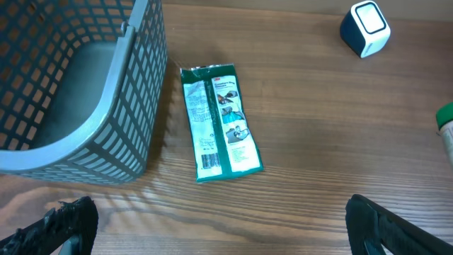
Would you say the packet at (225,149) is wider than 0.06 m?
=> yes
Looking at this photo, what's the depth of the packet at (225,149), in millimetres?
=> It's 484 mm away.
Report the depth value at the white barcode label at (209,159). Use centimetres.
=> The white barcode label at (209,159) sits about 47 cm away.
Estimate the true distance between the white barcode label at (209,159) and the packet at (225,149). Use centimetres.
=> Looks like 4 cm.
